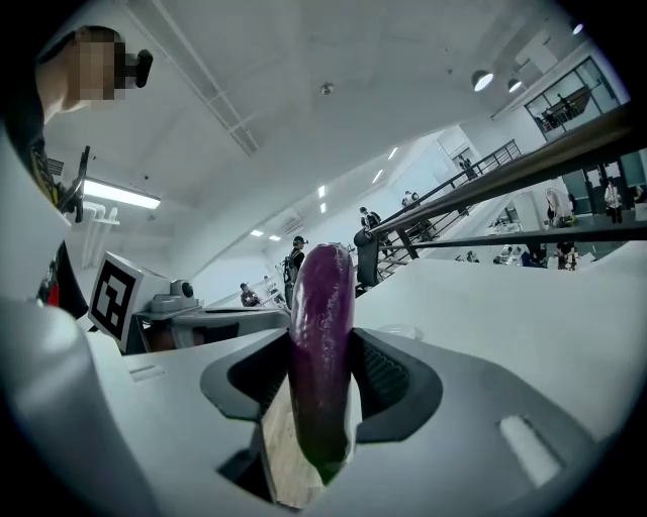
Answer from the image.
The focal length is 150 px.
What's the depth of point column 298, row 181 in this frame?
approximately 2.55m
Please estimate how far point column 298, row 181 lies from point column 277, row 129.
approximately 1.18m
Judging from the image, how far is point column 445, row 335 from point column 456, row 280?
approximately 0.24m
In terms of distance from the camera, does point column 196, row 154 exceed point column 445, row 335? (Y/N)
Y
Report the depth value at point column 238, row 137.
approximately 1.94m
